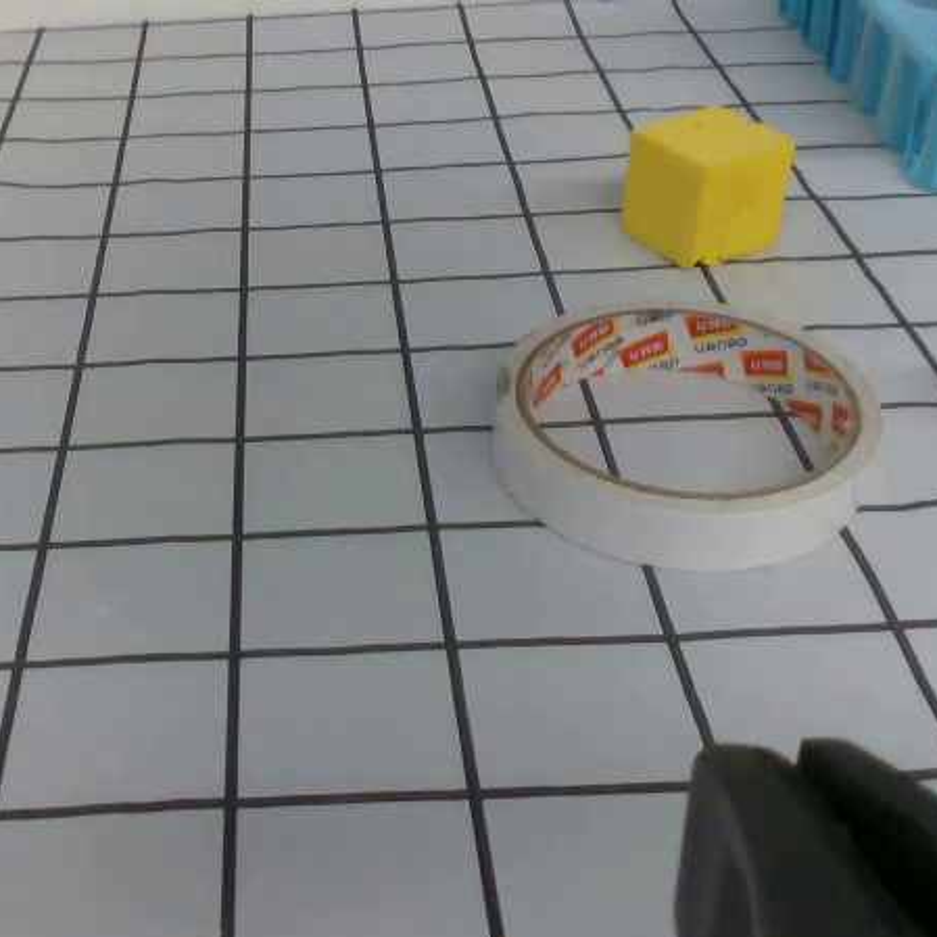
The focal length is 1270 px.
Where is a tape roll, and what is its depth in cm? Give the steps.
Pixel: (641, 522)
Opposite edges: (496, 418), (874, 454)
Size in pixels = √((874 − 496)² + (454 − 418)²) = 380 px
Actual size ≈ 9.2 cm
Distance = focal length × actual size ÷ size in pixels = 1270 × 9.2 ÷ 380 = 30.7 cm
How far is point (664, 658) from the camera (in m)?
0.289
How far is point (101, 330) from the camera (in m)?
0.411
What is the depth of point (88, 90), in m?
0.573
